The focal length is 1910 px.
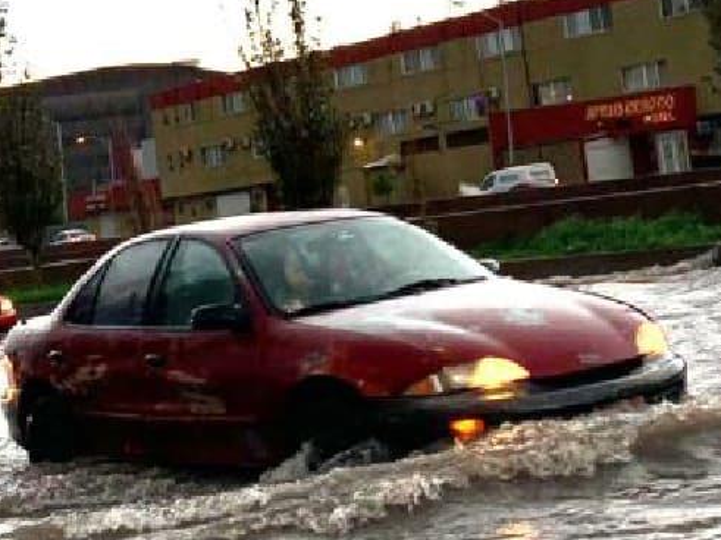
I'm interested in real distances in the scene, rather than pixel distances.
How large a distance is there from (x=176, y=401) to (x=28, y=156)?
1198 inches

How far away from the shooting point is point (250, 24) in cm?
2867

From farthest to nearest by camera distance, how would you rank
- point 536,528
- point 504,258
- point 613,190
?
1. point 613,190
2. point 504,258
3. point 536,528

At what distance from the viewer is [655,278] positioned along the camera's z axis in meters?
20.7

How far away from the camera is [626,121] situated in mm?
66150

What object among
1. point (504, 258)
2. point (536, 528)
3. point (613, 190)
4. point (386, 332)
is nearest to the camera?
point (536, 528)

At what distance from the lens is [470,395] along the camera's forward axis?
7.62 metres

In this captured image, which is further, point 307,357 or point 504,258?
point 504,258

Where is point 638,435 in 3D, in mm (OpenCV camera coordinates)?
(1119, 668, 7789)

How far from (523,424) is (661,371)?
0.89m

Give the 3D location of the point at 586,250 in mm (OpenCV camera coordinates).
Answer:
(2958, -258, 25273)

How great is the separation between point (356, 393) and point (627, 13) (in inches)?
2482

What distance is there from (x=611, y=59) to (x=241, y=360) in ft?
207

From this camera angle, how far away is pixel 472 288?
28.7 feet

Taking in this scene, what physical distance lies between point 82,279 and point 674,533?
4.76 meters

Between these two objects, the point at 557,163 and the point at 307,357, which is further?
the point at 557,163

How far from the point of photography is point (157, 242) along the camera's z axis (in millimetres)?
9643

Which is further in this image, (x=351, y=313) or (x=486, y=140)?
(x=486, y=140)

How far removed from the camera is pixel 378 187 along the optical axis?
73507 mm

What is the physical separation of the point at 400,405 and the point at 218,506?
84cm

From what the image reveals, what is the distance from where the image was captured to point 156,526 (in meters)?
7.62

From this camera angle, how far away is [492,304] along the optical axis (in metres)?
8.25

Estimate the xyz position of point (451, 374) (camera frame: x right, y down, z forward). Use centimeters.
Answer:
(36, 42, 765)
